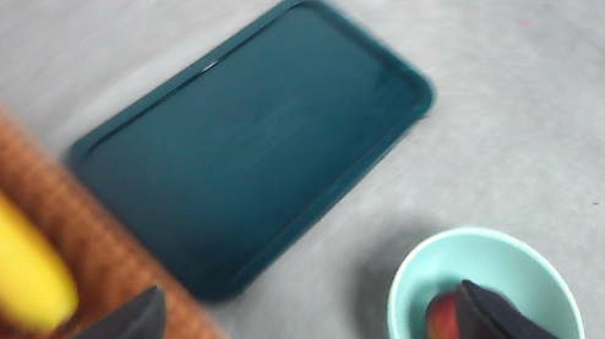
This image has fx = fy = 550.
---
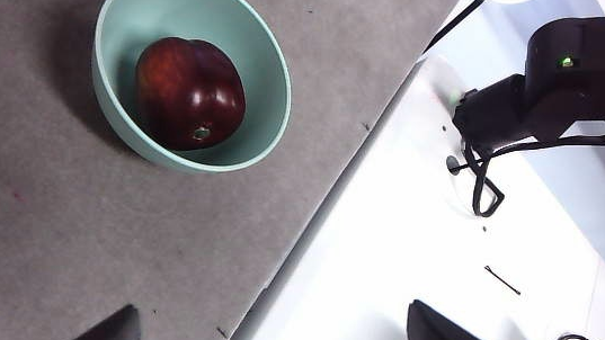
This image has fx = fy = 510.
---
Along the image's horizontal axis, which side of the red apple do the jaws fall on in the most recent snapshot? right
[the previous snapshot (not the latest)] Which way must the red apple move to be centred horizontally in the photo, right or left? left
